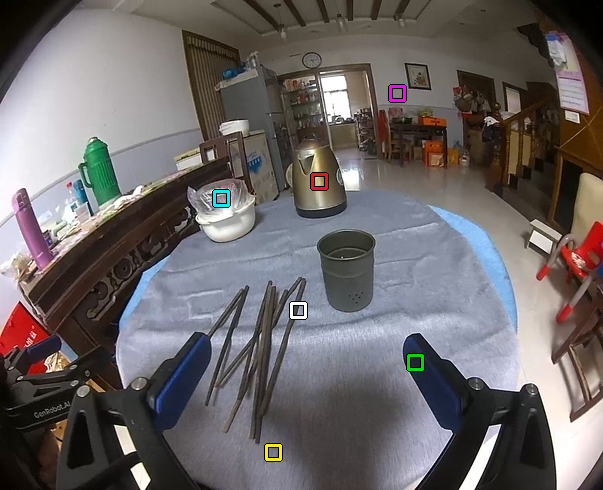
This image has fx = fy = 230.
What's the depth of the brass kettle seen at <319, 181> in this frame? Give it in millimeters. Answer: 575 mm
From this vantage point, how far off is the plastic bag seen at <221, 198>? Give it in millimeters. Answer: 538 mm
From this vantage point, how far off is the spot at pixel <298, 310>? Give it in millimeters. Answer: 356 mm
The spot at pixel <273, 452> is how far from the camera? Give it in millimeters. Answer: 183 mm
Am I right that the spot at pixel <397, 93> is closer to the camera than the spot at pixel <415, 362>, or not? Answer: Nope
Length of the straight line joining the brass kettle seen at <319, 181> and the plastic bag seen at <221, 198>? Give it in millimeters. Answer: 254 mm
